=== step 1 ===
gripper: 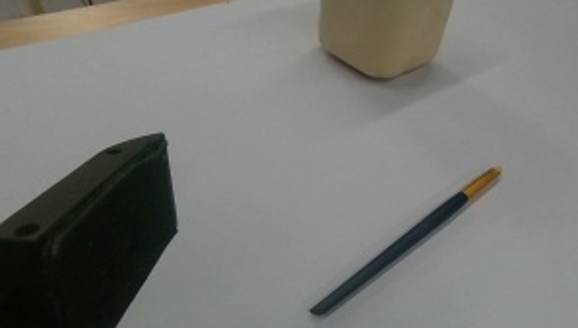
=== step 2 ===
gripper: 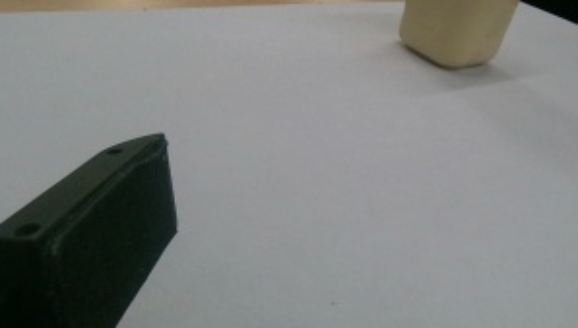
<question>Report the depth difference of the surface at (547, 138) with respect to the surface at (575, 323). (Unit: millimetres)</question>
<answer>127 millimeters.</answer>
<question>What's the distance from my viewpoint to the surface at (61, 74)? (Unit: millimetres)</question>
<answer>297 millimeters.</answer>
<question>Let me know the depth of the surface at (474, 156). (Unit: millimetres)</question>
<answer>273 millimeters.</answer>
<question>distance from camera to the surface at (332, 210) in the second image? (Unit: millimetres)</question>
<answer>221 millimeters.</answer>
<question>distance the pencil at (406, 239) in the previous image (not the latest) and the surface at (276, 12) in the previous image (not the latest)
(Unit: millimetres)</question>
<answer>283 millimeters.</answer>
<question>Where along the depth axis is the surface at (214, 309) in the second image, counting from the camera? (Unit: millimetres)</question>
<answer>174 millimeters.</answer>
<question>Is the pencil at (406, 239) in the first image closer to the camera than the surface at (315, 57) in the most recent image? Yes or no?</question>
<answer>Yes.</answer>
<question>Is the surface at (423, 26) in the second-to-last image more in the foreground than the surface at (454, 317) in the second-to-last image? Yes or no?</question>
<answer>No.</answer>
